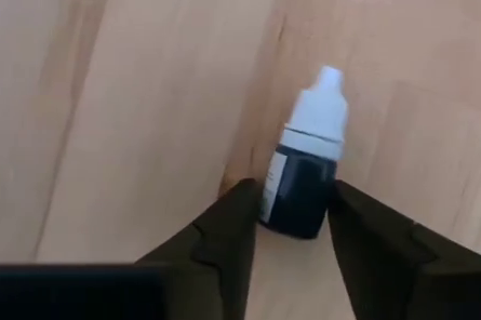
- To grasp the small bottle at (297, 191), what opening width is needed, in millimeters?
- 17 mm
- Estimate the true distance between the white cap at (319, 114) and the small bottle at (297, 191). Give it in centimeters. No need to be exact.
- 2 cm
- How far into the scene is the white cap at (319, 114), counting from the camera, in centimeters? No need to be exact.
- 9 cm
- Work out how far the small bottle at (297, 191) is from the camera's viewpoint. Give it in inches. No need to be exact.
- 4 in
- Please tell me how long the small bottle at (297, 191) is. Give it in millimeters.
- 48 mm
